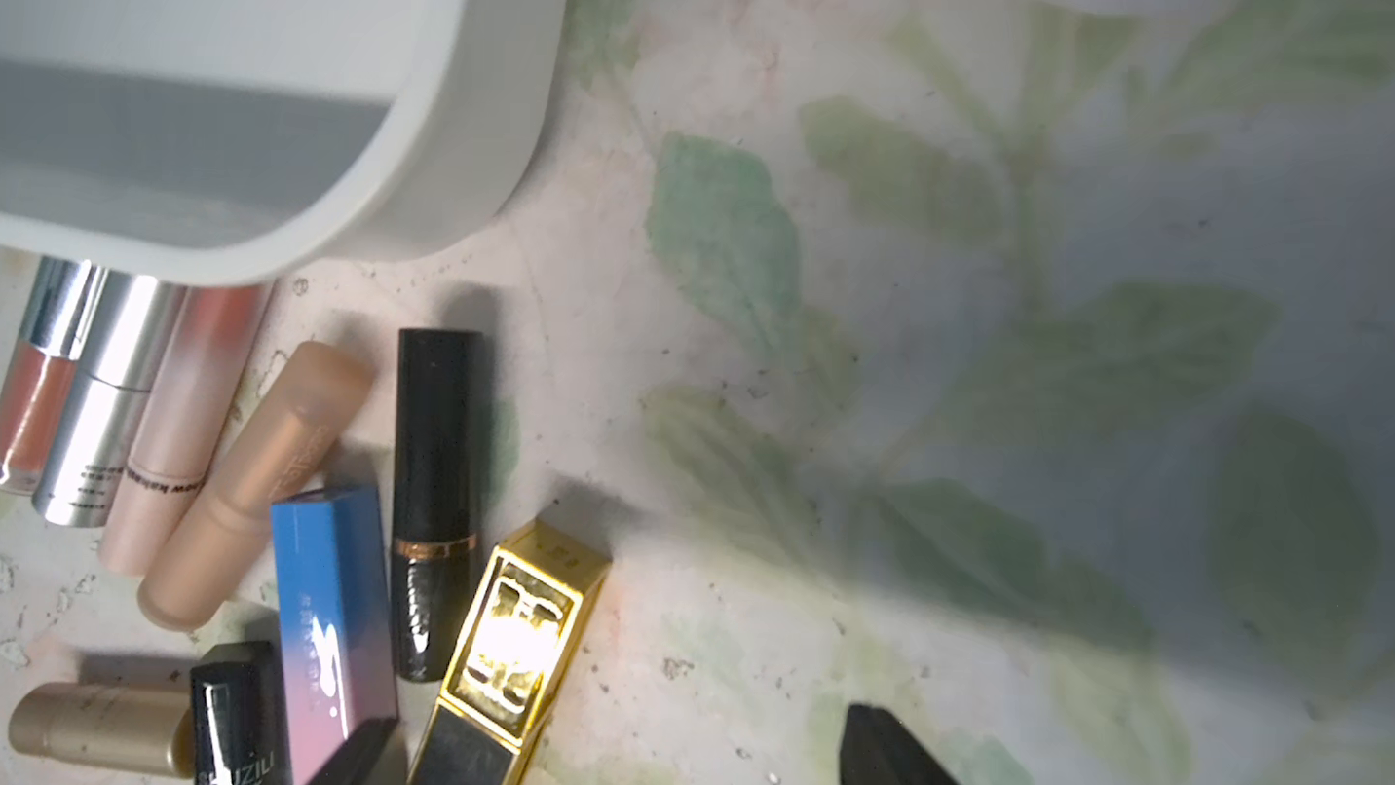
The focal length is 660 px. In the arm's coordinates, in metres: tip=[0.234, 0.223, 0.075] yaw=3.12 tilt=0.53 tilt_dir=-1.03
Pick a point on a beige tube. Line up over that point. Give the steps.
Beige tube: at (309, 407)
Spot straight below the gripper: (691, 589)
Error right in the picture ≈ -0.095 m
Error up in the picture ≈ 0.038 m
Picture right, in the arm's axes = (cos(yaw), sin(yaw)) = (cos(3.12), sin(3.12)) = (-1.000, 0.022)
Picture up, in the arm's axes = (-sin(yaw), cos(yaw)) = (-0.022, -1.000)
Move = error right × picture right + error up × picture up = -0.095 × (-1.000, 0.022) + 0.038 × (-0.022, -1.000) = (0.094, -0.040) m
New position = tip + move = (0.234, 0.223) + (0.094, -0.040) = (0.328, 0.183) m
Length of the move = √(0.094² + (-0.040)²) = 0.102 m
Lined up before moving (within 0.02 m)? 0.102 ≥ 0.02, so no
